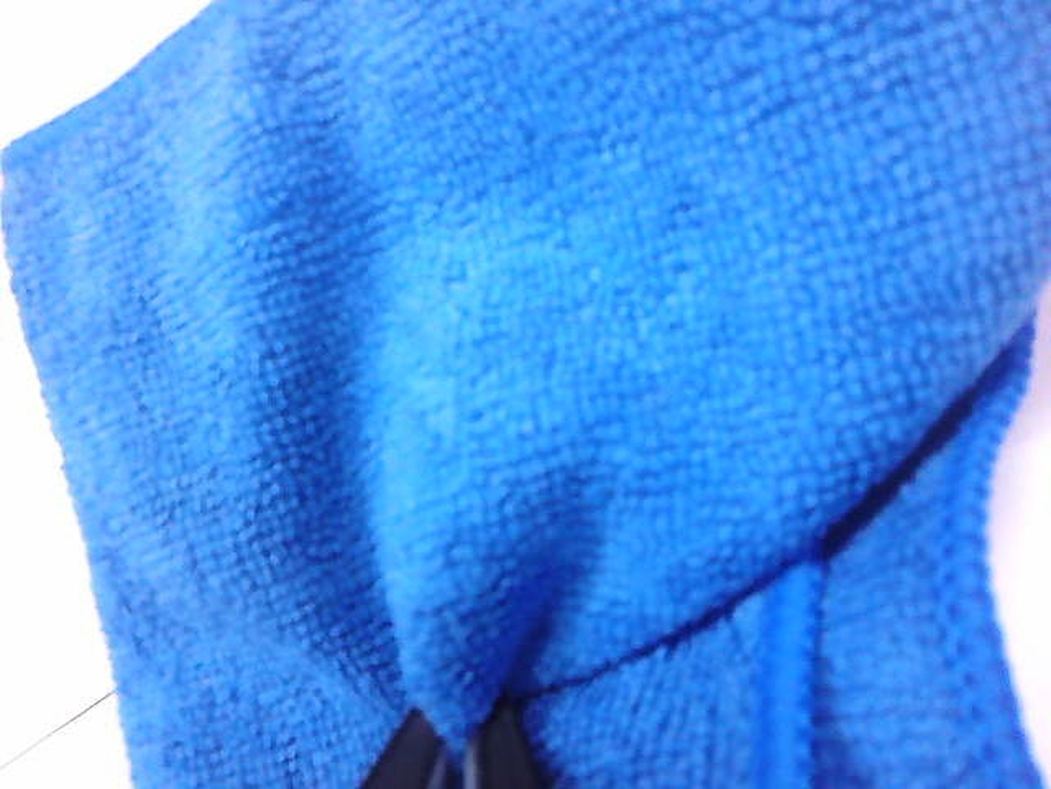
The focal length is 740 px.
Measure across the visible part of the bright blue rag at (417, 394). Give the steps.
Actual size: about 13.2 cm
Opposite edges: (45, 394), (1018, 394)
Size in pixels = 1018 - 45 = 973 px
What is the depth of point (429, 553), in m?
0.09
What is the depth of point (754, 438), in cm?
8.7
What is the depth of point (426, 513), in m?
0.09
